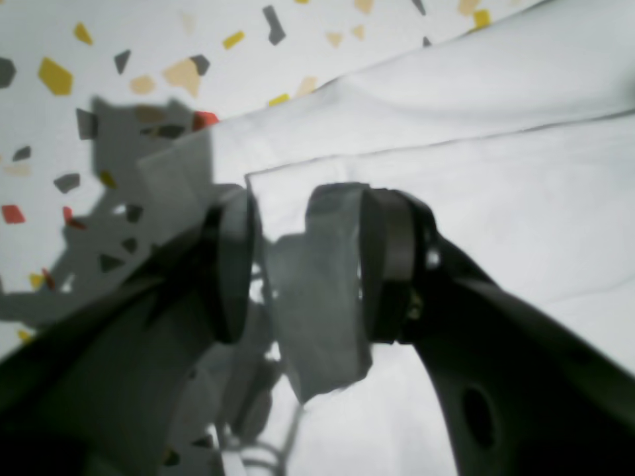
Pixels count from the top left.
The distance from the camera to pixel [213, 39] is 5.7 inches.
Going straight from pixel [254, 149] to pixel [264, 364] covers 3.7 inches.
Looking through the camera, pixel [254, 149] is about 5.9 inches away.
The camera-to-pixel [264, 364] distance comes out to 6.4 inches.
